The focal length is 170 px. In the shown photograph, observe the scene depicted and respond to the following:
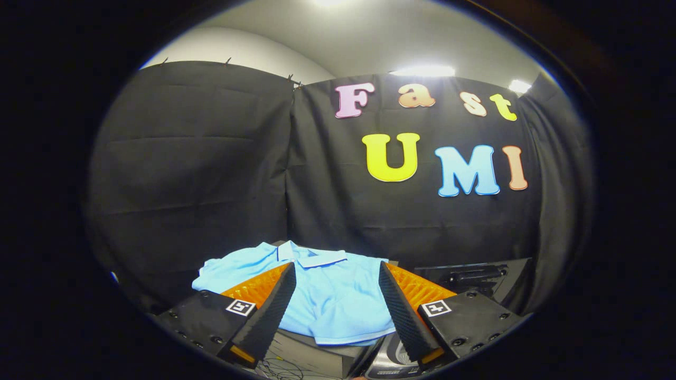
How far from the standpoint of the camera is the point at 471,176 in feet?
2.436

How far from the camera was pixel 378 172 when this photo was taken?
3.105 ft

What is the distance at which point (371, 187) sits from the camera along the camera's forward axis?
0.956 meters

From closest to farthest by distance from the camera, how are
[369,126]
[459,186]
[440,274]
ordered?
[440,274] → [459,186] → [369,126]

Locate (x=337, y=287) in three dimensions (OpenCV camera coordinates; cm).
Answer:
(-0.9, 18.3, 26.7)

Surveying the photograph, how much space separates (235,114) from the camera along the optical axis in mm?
703

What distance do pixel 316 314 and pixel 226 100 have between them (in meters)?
1.088

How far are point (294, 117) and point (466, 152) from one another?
111.7 centimetres

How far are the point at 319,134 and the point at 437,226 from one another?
0.938 metres

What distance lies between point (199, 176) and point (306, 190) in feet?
2.032

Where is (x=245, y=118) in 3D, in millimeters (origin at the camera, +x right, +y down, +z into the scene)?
(-543, -507, 763)

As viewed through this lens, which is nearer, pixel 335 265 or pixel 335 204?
pixel 335 265

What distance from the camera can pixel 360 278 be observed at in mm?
301

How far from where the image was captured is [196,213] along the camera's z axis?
0.565m

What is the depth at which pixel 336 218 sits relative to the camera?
3.299 ft

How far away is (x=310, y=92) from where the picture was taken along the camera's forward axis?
1.061 metres

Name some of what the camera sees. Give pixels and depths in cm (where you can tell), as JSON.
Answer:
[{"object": "light blue polo shirt", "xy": [327, 296], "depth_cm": 23.2}, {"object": "light panel", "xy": [394, 358]}]

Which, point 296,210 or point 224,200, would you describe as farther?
point 296,210
